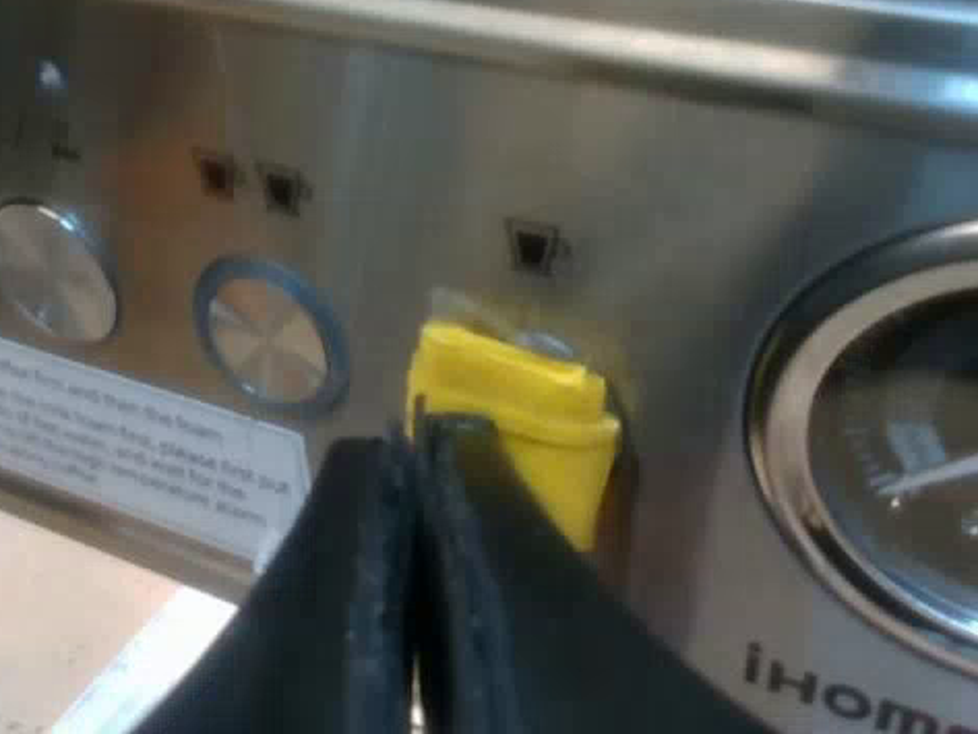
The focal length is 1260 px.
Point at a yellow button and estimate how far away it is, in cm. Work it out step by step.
Pixel: (515, 404)
Opposite edges: (419, 342), (609, 477)
Size in the image = sqrt((609 - 419)^2 + (477 - 342)^2) = 233 px
Real size: about 2.2 cm
Distance from the camera = focal length * real size / size in the image = 1260 * 2.2 / 233 = 11.9 cm
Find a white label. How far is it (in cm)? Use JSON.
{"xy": [94, 435], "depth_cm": 16.2}
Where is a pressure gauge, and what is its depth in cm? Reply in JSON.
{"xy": [941, 466], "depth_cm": 10.9}
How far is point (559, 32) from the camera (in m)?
0.103
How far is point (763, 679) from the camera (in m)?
0.127
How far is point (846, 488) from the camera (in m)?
0.112
